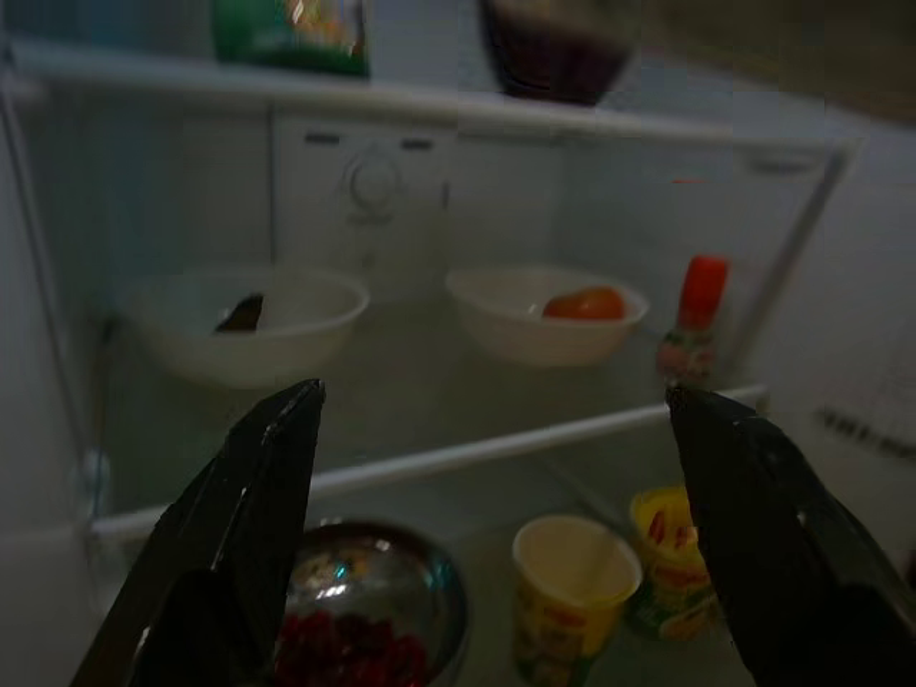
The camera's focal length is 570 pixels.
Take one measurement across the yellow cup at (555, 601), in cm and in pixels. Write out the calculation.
Real size ≈ 7.4 cm
Opposite edges: (515, 601), (624, 601)
Apparent size = 624 - 515 = 109 px
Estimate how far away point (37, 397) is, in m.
0.20
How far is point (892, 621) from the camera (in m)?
0.06
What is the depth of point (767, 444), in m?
0.08
